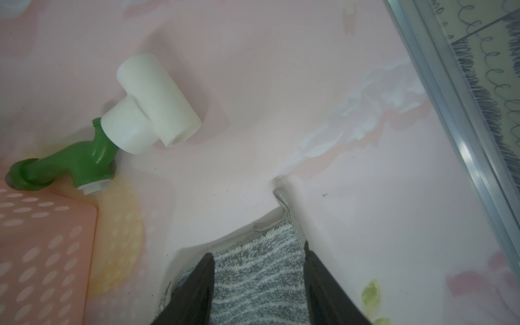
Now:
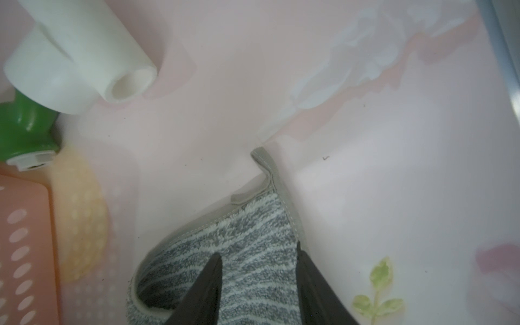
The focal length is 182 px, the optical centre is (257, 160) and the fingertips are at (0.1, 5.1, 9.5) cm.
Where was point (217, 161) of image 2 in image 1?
[240, 194]
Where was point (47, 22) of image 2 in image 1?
[138, 96]
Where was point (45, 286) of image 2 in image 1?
[79, 297]
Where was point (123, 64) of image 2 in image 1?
[184, 125]
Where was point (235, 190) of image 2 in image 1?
[257, 219]
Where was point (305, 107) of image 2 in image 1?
[310, 155]
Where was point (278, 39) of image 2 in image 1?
[290, 107]
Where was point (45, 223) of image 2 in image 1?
[90, 239]
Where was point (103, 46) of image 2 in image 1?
[174, 113]
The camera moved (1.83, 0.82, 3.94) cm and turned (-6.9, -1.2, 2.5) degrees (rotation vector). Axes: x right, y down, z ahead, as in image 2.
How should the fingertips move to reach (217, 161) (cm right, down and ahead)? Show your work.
In image 1: (240, 194)
Lens distortion: small
Corrected for the turn = (240, 194) rotated by (6.9, 1.2, -2.5) degrees = (245, 172)
Shift in x = 245 − 217 = 28 px
Pixels from centre = 245 − 257 = -12 px
Depth = (focal length × move right − pixels from centre × move ahead) / shift = (182 × 1.83 − (-12) × 3.94) / 28 = (333.06 − (-47.28)) / 28 = 380.34 / 28 = 13.6 cm
Right of the camera = (x − centre x) × depth / focal length = (217 − 257) × 13.6 / 182 = -3.0 cm
Down from the camera = (y − centre y) × depth / focal length = (161 − 160) × 13.6 / 182 = 0.1 cm
From the fingertips = (right, down, depth) − fingertips = (-3.0, 0.1, 13.6) − (0.1, 5.1, 9.5) = (-3.1, -5.0, 4.1) cm
Between the fingers? no
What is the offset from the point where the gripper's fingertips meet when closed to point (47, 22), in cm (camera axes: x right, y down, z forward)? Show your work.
In image 1: (138, 96)
Lens distortion: small
Corrected for the turn = (138, 96) rotated by (6.9, 1.2, -2.5) degrees = (134, 77)
Shift in x = 134 − 47 = 87 px
Pixels from centre = 134 − 257 = -123 px
Depth = (focal length × move right − pixels from centre × move ahead) / shift = (182 × 1.83 − (-123) × 3.94) / 87 = (333.06 − (-484.62)) / 87 = 817.68 / 87 = 9.4 cm
Right of the camera ≈ -10.9 cm
Down from the camera ≈ -6.6 cm
From the fingertips = (right, down, depth) − fingertips = (-10.9, -6.6, 9.4) − (0.1, 5.1, 9.5) = (-11.0, -11.7, -0.1) cm
Between the fingers? no
